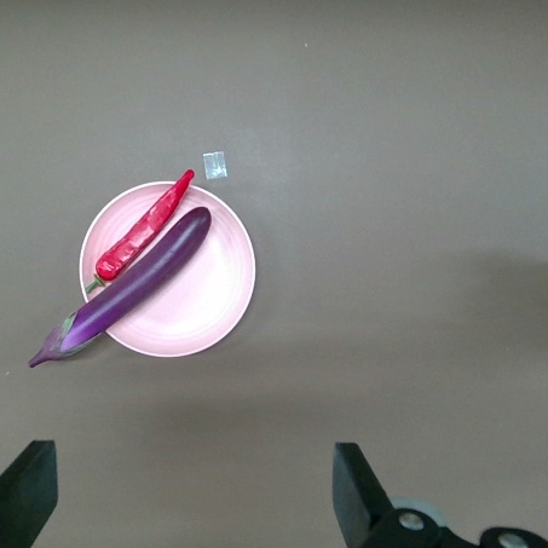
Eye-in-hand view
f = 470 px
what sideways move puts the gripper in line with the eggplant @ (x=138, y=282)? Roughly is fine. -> Something like 8 cm left.
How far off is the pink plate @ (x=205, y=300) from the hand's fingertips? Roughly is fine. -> My estimate: 38 cm.
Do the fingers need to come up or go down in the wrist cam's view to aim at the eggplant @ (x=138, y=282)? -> Up, toward the eggplant @ (x=138, y=282).
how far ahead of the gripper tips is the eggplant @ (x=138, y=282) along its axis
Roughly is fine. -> About 34 cm, forward only.
